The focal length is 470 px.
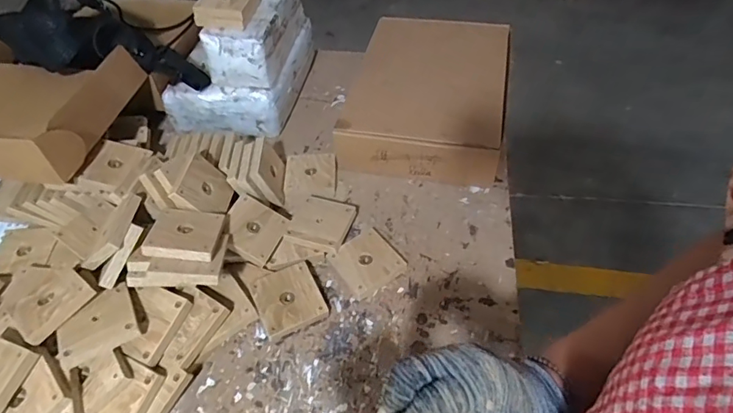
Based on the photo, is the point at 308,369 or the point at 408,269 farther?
the point at 408,269

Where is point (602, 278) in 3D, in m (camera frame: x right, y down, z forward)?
(0.791, 0.238, 1.627)

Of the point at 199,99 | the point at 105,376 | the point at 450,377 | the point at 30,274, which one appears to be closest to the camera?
the point at 450,377

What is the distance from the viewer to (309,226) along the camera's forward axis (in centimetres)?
69.2

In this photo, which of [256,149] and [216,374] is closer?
[216,374]

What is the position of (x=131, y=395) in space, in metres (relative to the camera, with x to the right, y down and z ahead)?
(-0.264, 0.211, 0.533)

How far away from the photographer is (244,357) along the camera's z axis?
1.957 ft

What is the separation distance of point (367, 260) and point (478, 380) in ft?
1.221

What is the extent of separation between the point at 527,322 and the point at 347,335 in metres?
1.096

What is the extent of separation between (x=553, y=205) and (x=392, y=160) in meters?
1.282

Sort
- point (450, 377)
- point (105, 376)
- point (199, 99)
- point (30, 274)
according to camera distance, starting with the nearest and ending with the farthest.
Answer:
point (450, 377), point (105, 376), point (30, 274), point (199, 99)

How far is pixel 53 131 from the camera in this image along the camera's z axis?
1.970 feet

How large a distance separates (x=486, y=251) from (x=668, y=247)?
1.352 metres

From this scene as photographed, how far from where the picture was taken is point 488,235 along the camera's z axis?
2.304 ft

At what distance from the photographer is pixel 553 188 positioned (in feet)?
6.260

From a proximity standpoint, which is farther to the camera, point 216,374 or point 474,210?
point 474,210

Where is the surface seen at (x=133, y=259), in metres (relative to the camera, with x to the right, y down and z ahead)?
(-0.296, 0.066, 0.595)

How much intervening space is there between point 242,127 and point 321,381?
1.587 feet

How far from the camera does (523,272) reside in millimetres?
1613

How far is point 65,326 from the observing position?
0.540m

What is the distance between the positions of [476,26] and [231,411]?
2.652 feet

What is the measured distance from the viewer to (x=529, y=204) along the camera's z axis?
1844 millimetres

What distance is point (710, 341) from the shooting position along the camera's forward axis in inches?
8.56
